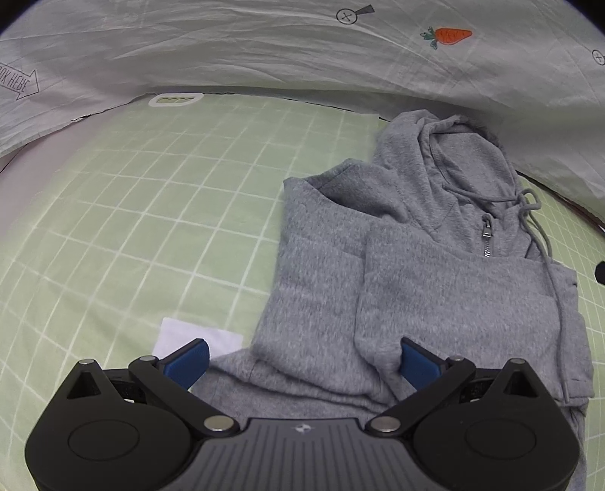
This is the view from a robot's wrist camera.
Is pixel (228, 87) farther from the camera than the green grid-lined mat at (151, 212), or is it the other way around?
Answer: pixel (228, 87)
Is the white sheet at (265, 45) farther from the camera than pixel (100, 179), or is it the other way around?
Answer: the white sheet at (265, 45)
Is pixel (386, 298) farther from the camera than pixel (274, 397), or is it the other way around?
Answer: pixel (386, 298)
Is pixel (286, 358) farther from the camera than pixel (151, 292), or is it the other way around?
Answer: pixel (151, 292)
